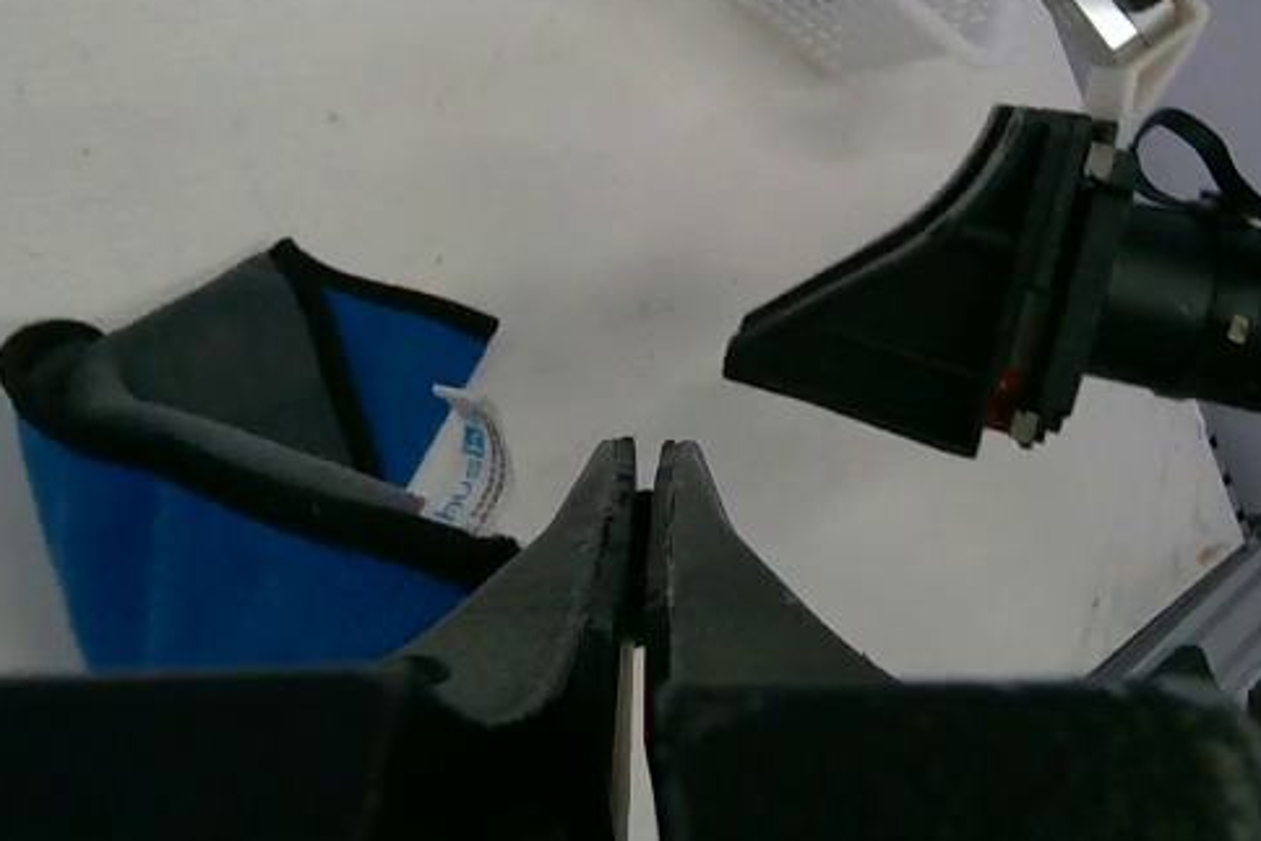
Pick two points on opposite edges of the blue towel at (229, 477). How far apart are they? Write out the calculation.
Actual span ≈ 12.8 cm
Edges: (45, 529), (444, 418)
Span in the image = √((444 - 45)² + (529 - 418)²) = 414 px
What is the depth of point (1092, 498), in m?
0.644
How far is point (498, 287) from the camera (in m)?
0.430
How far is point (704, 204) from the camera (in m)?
0.513
